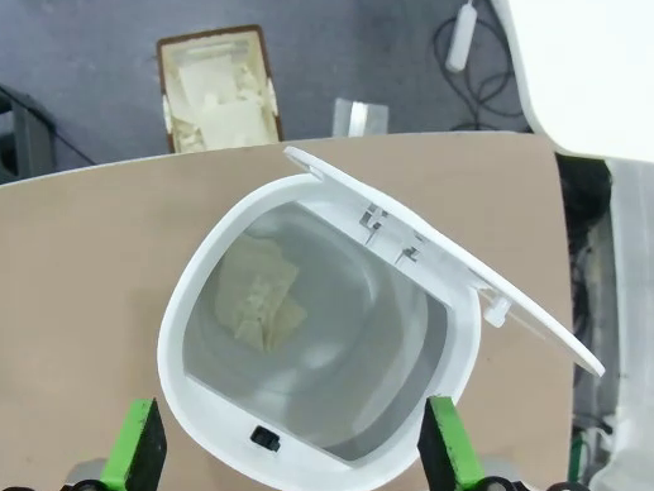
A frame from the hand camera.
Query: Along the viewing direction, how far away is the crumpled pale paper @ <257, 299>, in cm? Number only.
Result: 29.7
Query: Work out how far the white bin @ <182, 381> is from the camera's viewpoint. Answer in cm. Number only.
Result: 17.5
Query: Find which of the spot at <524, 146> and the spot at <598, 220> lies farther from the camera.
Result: spot at <598, 220>
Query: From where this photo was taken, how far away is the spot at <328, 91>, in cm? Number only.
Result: 123.7
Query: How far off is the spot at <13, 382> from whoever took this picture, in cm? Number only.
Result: 26.9
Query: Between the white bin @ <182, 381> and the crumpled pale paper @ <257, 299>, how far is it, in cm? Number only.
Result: 12.5
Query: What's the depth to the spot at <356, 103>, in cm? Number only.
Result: 125.0
